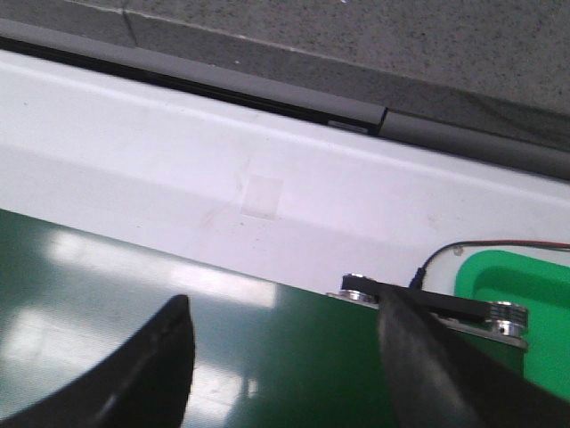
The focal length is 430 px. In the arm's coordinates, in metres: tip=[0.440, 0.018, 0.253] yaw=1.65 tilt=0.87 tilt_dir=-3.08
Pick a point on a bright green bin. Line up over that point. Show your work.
Bright green bin: pixel (492, 275)
Going straight down, the gripper lands at: (287, 392)
Offset right in the picture ~ 0.160 m
Offset up in the picture ~ 0.083 m
Picture right, in the arm's axes = (cos(yaw), sin(yaw)) = (cos(1.65), sin(1.65)) = (-0.079, 0.997)
Picture up, in the arm's axes = (-sin(yaw), cos(yaw)) = (-0.997, -0.079)
Move = offset right * picture right + offset up * picture up = 0.160 * (-0.079, 0.997) + 0.083 * (-0.997, -0.079) = (-0.095, 0.153) m
Goal = tip + move = (0.440, 0.018) + (-0.095, 0.153) = (0.345, 0.171) m
Distance to move = sqrt((-0.095)**2 + 0.153**2) = 0.180 m
Lined up already (within 0.02 m)? 0.180 >= 0.02, so no
